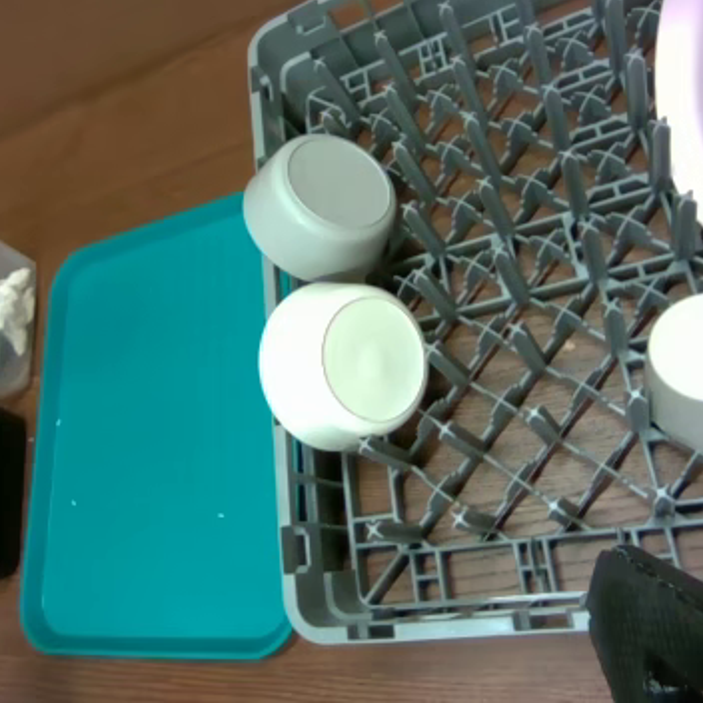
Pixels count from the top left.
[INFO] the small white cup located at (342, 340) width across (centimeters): 11.0
